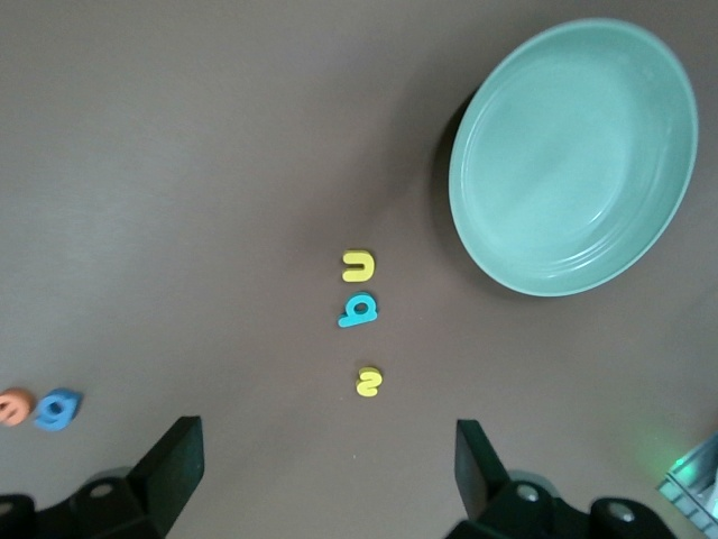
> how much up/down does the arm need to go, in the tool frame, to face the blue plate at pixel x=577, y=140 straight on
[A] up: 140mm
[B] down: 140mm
A
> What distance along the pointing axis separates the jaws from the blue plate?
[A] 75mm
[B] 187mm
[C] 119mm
B
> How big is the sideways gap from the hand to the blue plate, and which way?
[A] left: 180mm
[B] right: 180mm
B
